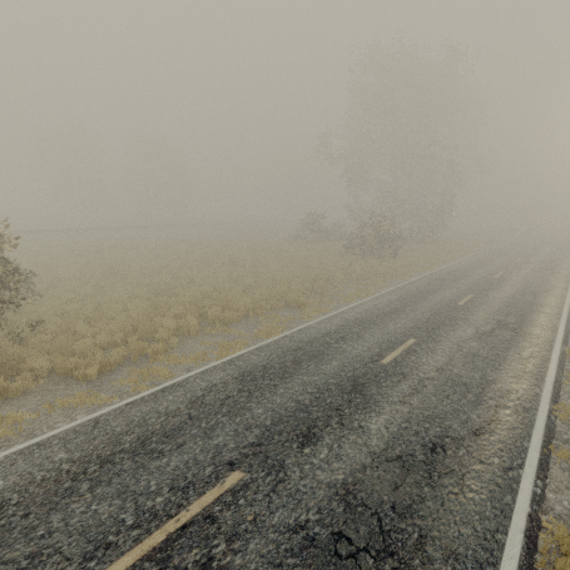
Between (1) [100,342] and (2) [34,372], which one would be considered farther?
(1) [100,342]

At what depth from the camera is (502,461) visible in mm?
6005

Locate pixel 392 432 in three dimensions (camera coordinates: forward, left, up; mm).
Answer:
(6771, -1931, -2653)

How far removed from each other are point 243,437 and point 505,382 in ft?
20.4

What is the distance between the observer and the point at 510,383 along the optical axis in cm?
871

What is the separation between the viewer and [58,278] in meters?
20.0

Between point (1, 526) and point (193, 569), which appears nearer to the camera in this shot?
point (193, 569)

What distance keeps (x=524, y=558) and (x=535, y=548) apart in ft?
1.13

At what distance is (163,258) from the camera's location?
2745 cm

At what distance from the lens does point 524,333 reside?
1218 centimetres

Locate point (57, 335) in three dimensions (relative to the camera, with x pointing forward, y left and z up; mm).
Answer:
(13108, 7060, -1655)

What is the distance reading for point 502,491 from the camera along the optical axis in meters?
5.34

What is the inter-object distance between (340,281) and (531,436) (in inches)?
560

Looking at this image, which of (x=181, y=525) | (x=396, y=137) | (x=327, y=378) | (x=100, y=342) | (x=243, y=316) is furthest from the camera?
(x=396, y=137)

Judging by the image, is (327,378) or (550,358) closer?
(327,378)

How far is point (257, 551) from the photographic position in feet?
14.5

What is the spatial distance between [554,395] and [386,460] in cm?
501

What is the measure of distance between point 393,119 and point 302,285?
23.6 m

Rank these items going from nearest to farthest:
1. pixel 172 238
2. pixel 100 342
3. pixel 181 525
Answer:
pixel 181 525
pixel 100 342
pixel 172 238

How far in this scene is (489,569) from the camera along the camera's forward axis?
413 centimetres

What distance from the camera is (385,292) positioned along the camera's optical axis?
18189 millimetres

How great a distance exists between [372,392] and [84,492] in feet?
17.8
